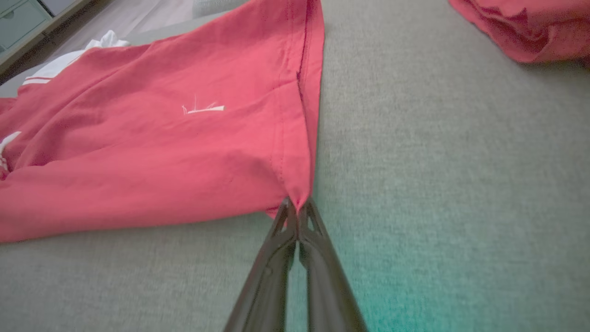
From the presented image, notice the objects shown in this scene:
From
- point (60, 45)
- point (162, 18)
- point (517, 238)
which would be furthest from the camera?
point (60, 45)

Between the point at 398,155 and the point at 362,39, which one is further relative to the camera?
the point at 362,39

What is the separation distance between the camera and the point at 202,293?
0.385 ft

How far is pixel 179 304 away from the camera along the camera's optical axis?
0.385 feet

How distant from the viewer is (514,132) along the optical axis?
0.12m

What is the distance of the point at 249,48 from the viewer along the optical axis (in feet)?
0.67

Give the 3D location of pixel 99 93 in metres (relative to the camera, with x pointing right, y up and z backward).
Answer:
(-0.173, 0.081, -0.195)

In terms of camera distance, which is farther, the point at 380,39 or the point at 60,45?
the point at 60,45

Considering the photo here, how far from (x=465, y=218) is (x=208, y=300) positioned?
135 mm

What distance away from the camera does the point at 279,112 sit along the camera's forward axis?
0.15 meters

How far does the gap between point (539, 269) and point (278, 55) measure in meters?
0.21

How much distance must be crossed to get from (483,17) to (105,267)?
32.9 cm

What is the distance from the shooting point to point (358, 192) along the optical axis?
0.406ft

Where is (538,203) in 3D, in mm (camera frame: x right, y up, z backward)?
(118, -9, -105)

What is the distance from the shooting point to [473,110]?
135 millimetres

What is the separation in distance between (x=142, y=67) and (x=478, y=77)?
0.27 metres

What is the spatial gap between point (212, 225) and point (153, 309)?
5.3 centimetres

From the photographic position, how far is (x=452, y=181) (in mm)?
118

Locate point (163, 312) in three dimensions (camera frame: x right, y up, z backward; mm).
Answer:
(-70, -68, -118)

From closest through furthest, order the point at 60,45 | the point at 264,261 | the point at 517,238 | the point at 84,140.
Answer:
the point at 264,261
the point at 517,238
the point at 84,140
the point at 60,45

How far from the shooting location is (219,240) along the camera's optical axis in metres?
0.13

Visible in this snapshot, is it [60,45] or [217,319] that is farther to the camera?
[60,45]

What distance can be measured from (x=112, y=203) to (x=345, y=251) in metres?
0.14
